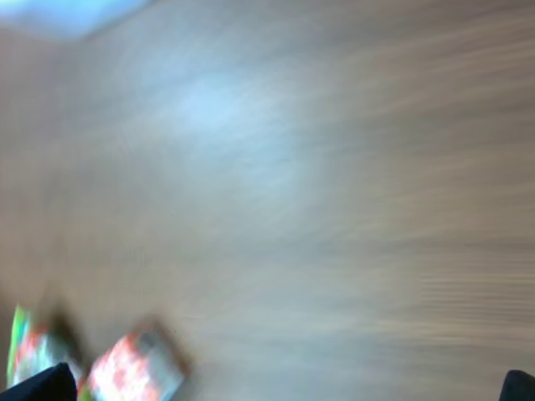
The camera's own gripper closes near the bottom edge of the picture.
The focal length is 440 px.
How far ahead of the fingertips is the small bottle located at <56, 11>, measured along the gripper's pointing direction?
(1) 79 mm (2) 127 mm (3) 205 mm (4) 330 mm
(3) 205 mm
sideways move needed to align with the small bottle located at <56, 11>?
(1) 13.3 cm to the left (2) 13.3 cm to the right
(1) 13.3 cm to the left
